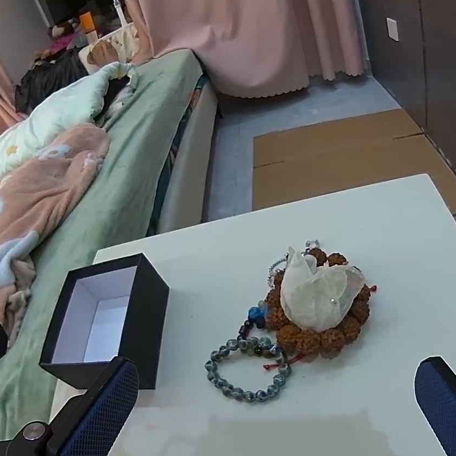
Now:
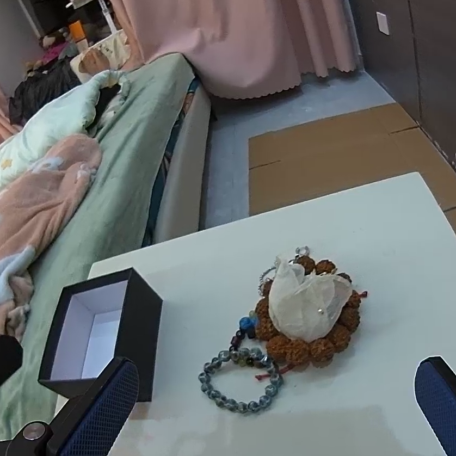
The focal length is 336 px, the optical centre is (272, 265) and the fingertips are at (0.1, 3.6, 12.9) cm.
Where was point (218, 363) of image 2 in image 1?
[226, 351]
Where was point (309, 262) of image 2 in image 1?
[321, 254]
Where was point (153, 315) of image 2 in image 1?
[160, 303]
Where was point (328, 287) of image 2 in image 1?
[341, 278]
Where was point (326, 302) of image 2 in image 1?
[339, 293]
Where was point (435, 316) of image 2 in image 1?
[441, 314]
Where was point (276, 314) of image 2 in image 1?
[288, 303]
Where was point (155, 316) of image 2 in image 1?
[162, 304]
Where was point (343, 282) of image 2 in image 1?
[356, 273]
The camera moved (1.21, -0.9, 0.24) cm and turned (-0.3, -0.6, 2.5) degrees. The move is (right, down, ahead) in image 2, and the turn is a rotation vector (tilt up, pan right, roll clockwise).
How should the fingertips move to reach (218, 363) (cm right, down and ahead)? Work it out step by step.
Match in image 1: (226, 351)
Lens distortion: too large to triangulate
Estimated depth ≈ 27.0 cm
Right of the camera ≈ -4.5 cm
Down from the camera ≈ 8.1 cm
Offset = (right, down, depth) - fingertips = (-4.5, 8.1, 27.0) - (0.1, 3.6, 12.9) = (-4.6, 4.5, 14.1) cm
If I closed now, would that point be between the fingertips? no
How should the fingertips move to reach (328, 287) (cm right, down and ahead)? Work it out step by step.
Match in image 1: (341, 278)
Lens distortion: small
With the camera's turn undone = (341, 278) rotated by (0.3, 0.6, -2.5) degrees = (345, 273)
Shift in x = 345 - 328 = 17 px
Pixels from centre = 345 - 272 = 73 px
Depth = (focal length · move right - pixels from centre · move ahead) / shift = (336 · 1.21 - 73 · 0.24) / 17 = (406.56 - 17.52) / 17 = 389.04 / 17 = 22.9 cm
Right of the camera = (x - centre x) · depth / focal length = (328 - 272) · 22.9 / 336 = 3.8 cm
Down from the camera = (y - centre y) · depth / focal length = (287 - 265) · 22.9 / 336 = 1.5 cm
Offset = (right, down, depth) - fingertips = (3.8, 1.5, 22.9) - (0.1, 3.6, 12.9) = (3.7, -2.1, 10.0) cm
If I closed now, would that point be between the fingertips? no
